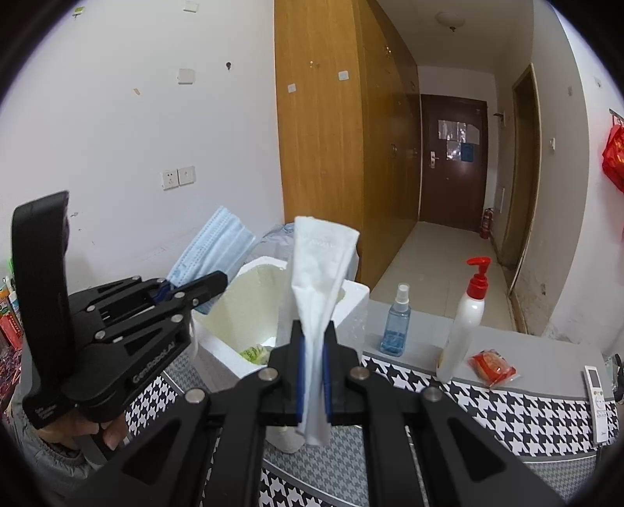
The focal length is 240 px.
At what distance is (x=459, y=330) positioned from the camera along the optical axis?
26.2 cm

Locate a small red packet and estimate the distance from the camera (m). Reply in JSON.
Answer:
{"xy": [492, 367], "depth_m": 0.278}

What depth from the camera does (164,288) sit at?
150 mm

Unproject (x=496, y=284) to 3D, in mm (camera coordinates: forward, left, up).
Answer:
(1779, -1759, -178)

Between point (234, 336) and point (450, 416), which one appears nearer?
point (450, 416)

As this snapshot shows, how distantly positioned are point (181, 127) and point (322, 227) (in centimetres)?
113.9

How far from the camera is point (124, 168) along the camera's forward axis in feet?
2.280

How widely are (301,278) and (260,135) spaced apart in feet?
4.765

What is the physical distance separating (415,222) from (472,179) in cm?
115.4

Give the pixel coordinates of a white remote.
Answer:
(599, 398)

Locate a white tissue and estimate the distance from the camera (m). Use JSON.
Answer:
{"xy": [318, 281], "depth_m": 0.121}

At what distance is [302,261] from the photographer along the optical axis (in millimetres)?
127

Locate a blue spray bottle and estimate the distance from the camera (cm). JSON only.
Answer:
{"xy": [397, 324], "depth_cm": 34.6}

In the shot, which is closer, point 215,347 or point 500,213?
point 215,347

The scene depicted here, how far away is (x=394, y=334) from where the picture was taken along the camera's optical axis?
0.355 meters

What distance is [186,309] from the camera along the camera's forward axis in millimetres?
138

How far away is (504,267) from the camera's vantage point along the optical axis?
6.635 ft

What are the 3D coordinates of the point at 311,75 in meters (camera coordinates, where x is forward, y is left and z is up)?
(1.105, 0.003, 1.144)

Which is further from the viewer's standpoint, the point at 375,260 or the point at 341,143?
the point at 375,260

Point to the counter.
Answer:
(527, 410)

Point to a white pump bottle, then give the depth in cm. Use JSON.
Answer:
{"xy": [466, 320], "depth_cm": 25.3}

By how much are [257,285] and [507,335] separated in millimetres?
494

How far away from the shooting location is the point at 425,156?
3.022 meters
